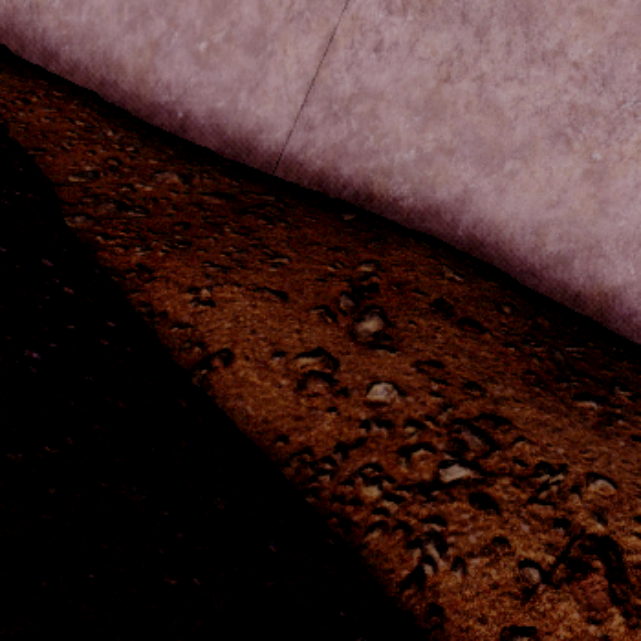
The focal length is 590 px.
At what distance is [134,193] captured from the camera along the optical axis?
371 cm

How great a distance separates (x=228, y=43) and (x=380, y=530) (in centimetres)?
395

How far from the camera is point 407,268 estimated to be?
3.22m

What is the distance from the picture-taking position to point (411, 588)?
177 centimetres

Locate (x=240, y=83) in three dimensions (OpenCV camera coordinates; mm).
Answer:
(-610, -1787, 4521)

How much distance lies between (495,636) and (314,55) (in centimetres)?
378

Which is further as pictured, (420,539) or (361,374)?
(361,374)

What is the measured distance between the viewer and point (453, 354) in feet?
8.54

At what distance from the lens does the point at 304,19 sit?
421 cm

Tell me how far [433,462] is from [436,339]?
73cm

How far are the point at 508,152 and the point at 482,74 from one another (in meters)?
0.51

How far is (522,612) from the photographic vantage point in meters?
1.73

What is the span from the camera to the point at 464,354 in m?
2.62

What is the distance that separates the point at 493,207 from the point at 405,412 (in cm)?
188

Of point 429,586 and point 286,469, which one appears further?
point 286,469

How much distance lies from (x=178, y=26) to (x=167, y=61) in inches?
10.9

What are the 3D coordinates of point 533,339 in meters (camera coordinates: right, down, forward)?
(1.02, 0.10, 2.83)

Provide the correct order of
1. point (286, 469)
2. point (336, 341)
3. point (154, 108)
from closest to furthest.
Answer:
1. point (286, 469)
2. point (336, 341)
3. point (154, 108)

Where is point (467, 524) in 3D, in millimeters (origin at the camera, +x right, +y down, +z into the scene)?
(488, 684, 1929)

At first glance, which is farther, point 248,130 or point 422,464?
point 248,130

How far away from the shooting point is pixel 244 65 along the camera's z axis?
4492 millimetres

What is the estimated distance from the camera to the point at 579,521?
6.38 ft

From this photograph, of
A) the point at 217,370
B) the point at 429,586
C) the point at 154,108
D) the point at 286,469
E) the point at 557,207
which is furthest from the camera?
the point at 154,108
